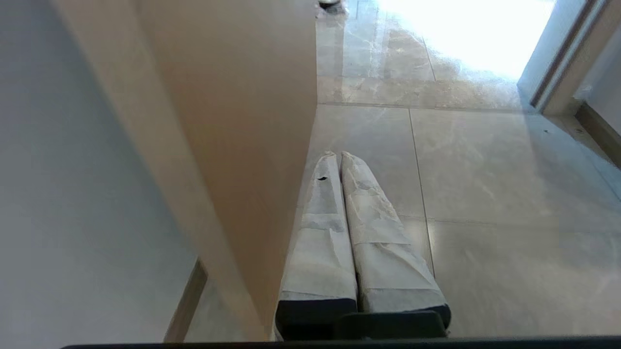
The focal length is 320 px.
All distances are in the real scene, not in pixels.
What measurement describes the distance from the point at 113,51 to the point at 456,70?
1.714 m

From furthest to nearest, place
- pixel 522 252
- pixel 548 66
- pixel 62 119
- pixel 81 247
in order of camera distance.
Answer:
pixel 548 66, pixel 522 252, pixel 81 247, pixel 62 119

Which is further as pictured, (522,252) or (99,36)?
(522,252)

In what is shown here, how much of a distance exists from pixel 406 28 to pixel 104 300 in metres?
2.149

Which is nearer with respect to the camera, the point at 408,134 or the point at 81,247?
the point at 81,247

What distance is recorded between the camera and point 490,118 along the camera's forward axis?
1.321 m

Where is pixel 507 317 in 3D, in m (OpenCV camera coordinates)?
(0.473, 0.331, 0.756)

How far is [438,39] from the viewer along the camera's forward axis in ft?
6.189

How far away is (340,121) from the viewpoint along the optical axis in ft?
4.371

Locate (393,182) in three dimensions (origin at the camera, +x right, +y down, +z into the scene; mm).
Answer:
(282, 8, 1078)

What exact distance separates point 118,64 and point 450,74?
166.1cm

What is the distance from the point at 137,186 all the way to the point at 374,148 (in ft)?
2.833

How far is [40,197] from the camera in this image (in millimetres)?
377

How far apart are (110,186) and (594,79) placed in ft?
5.350

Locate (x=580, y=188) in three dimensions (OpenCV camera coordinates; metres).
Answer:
(0.887, 0.030, 1.035)

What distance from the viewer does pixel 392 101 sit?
1.430 m

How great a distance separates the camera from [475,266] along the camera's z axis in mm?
852

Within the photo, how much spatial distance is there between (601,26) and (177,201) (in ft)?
4.784

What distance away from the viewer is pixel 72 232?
426 mm

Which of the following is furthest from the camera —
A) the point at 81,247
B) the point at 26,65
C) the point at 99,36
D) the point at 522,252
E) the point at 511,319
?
the point at 522,252

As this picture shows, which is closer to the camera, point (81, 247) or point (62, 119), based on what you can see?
point (62, 119)

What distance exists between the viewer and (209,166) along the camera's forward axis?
1.145 ft

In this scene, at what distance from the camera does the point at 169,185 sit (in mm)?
344
